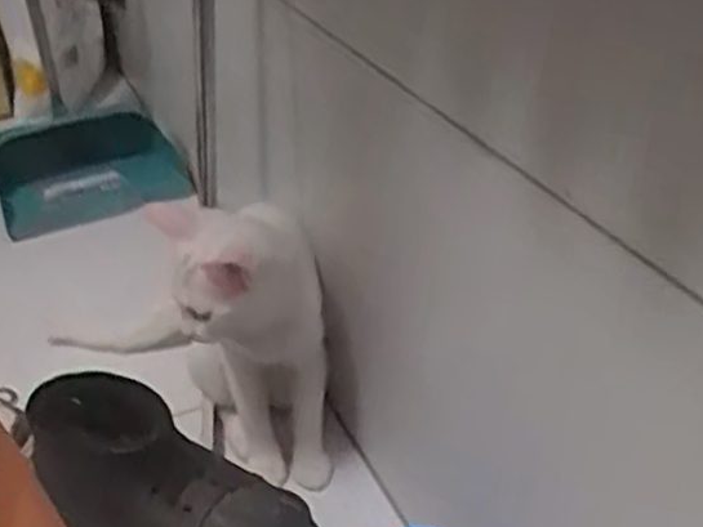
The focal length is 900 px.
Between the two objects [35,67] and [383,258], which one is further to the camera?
[35,67]

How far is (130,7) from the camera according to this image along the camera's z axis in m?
1.14

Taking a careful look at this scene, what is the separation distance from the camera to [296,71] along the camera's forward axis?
26.93 inches

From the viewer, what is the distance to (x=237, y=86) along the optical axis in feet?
2.73

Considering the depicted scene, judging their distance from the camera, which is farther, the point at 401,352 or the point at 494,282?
the point at 401,352

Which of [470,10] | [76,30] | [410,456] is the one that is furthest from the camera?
[76,30]

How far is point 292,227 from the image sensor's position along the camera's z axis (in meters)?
0.77

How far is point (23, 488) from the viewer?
23.8cm

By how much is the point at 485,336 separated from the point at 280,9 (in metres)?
0.28

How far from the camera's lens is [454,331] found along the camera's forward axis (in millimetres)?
641

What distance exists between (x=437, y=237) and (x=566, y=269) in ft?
0.42

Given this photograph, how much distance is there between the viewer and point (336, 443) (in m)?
0.82

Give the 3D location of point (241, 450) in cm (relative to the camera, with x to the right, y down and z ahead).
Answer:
(-9.7, 16.5, 79.6)

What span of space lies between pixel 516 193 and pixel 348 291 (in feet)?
0.96

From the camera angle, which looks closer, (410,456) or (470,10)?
(470,10)

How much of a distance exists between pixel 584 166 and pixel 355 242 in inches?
13.71

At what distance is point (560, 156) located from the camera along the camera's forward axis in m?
0.37

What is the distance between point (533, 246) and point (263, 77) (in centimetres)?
35.9

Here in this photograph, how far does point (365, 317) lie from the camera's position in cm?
73.0

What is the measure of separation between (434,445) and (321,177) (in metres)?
0.24

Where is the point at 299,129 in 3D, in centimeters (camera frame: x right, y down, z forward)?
(-4.1, -10.7, 71.8)

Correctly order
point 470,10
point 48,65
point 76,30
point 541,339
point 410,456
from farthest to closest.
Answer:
point 76,30 > point 48,65 > point 410,456 > point 541,339 > point 470,10

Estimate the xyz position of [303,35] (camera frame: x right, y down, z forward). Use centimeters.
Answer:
(-3.4, -16.2, 64.3)
